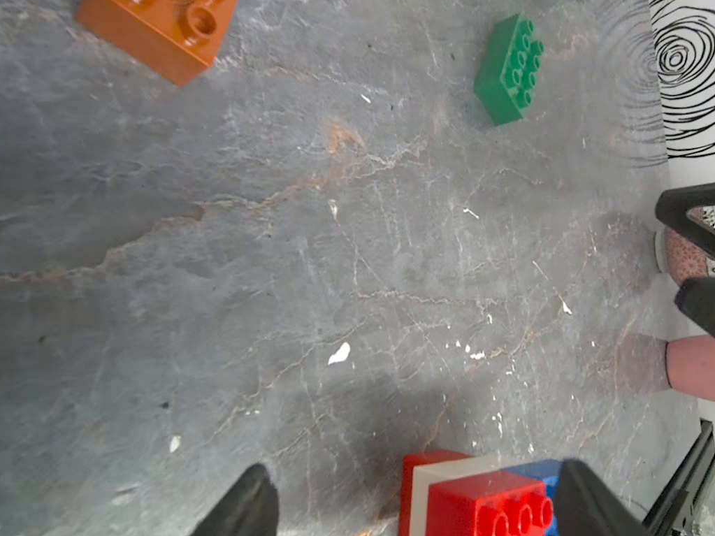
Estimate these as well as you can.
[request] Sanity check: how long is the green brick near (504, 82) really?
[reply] 6.7 centimeters
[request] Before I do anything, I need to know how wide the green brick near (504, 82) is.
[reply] 3.5 centimeters
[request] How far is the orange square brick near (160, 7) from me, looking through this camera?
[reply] 12.8 centimeters
